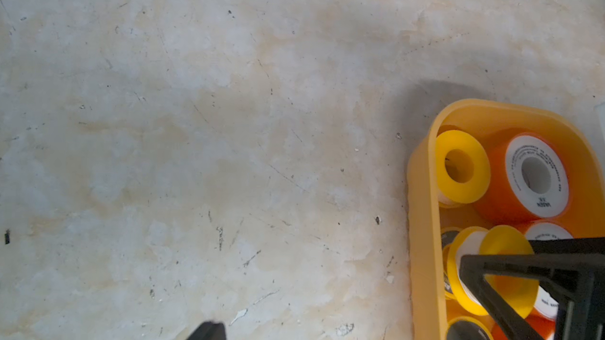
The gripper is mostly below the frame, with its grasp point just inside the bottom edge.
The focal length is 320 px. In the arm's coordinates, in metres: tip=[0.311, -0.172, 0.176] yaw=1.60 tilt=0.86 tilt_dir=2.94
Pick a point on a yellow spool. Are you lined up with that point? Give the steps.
Yellow spool: at (462, 162)
Going straight down, the gripper lands at: (287, 305)
Offset right in the picture ≈ 0.137 m
Offset up in the picture ≈ 0.103 m
Picture right, in the arm's axes = (cos(yaw), sin(yaw)) = (cos(1.60), sin(1.60)) = (-0.029, 1.000)
Picture up, in the arm's axes = (-sin(yaw), cos(yaw)) = (-1.000, -0.029)
Move = offset right * picture right + offset up * picture up = 0.137 * (-0.029, 1.000) + 0.103 * (-1.000, -0.029) = (-0.107, 0.134) m
Target = tip + move = (0.311, -0.172) + (-0.107, 0.134) = (0.204, -0.038) m
Distance to move = sqrt((-0.107)^2 + 0.134^2) = 0.171 m
Lined up (within 0.02 m)? 0.171 >= 0.02, so no
